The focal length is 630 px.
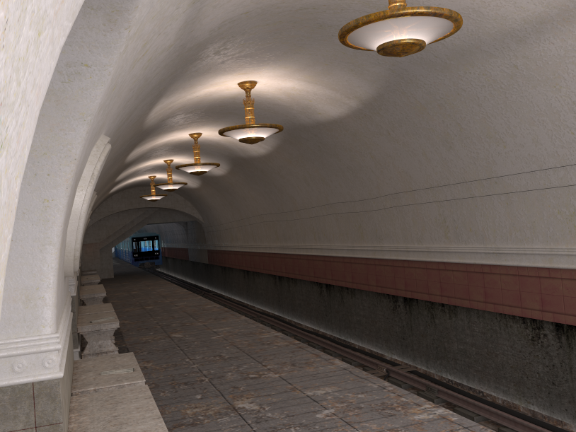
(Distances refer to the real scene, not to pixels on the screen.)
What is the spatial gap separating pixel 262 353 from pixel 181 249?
2942cm

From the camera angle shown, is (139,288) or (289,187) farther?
(139,288)

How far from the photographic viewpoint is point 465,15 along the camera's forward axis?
6.31 metres

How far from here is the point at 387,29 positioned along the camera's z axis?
4773 mm

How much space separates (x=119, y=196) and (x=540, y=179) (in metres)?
22.7

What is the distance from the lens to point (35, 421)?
3.68 meters

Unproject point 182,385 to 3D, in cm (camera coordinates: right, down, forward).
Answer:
(-122, 197, 736)

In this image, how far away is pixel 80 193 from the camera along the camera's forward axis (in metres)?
4.81

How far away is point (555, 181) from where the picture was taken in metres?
7.30

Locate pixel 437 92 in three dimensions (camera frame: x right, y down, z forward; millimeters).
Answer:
(1947, -1602, 8068)

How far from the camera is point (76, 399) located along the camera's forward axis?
511cm

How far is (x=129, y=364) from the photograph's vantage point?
20.7 feet

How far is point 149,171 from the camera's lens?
70.7 ft

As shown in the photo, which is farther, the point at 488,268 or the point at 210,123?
the point at 210,123

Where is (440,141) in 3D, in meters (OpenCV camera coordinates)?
(2.20, -1.07, 8.95)

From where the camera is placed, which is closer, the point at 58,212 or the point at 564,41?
the point at 58,212

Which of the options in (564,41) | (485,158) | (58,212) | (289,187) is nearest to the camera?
(58,212)

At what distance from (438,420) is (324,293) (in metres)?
10.3

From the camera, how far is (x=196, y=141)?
46.8 feet

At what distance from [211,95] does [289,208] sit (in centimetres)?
698

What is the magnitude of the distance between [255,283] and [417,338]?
11324 mm

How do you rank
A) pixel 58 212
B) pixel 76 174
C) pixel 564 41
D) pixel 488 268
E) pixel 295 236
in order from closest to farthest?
pixel 58 212 < pixel 76 174 < pixel 564 41 < pixel 488 268 < pixel 295 236

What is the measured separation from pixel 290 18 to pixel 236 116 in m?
5.71
